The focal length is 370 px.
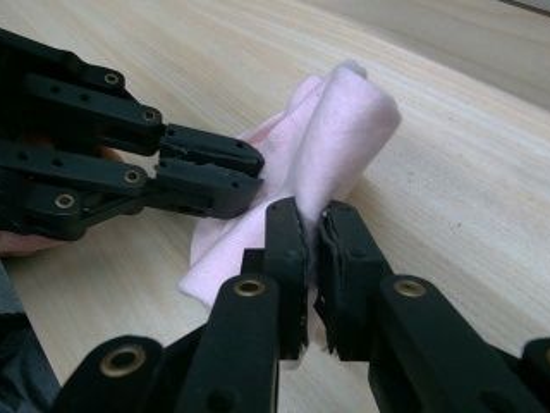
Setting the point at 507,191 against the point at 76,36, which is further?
the point at 76,36

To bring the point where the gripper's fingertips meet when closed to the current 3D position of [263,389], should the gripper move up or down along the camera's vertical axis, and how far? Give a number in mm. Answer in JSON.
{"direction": "down", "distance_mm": 16}

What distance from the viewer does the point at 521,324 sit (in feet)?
0.396

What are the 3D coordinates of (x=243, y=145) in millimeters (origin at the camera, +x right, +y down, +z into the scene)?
(-13, -25, 155)

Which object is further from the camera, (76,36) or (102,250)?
(76,36)

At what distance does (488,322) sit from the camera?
0.409ft

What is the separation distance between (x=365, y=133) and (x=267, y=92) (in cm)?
13.4

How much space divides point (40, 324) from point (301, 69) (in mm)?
199

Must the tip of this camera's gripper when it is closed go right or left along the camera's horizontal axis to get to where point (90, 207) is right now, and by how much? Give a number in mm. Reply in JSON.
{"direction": "left", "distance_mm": 73}

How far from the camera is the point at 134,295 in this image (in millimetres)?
185

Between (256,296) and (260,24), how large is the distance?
21.8 centimetres

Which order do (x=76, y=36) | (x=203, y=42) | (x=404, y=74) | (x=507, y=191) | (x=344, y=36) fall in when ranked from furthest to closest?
1. (x=76, y=36)
2. (x=203, y=42)
3. (x=344, y=36)
4. (x=404, y=74)
5. (x=507, y=191)

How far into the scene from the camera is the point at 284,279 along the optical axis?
0.237 feet

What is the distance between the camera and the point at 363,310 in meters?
0.071

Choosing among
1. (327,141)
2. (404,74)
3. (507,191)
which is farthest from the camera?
(404,74)

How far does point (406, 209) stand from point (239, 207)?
0.068m

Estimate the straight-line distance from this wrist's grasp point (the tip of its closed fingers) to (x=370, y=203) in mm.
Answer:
56

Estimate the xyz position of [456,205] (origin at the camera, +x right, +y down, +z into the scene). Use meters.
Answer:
(0.071, 0.000, 0.145)

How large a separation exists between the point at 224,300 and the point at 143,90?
9.04 inches

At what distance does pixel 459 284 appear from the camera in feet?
0.435

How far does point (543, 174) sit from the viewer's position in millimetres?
137

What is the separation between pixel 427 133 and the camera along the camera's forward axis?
0.162m

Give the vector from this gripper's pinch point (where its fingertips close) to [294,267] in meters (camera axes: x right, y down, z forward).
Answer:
(-0.005, 0.005, -0.041)

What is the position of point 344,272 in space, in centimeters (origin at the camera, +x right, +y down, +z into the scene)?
(1.3, 1.2, 7.0)

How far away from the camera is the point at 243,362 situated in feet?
0.163

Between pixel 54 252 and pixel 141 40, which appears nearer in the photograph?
pixel 54 252

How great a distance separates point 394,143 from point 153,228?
12.8cm
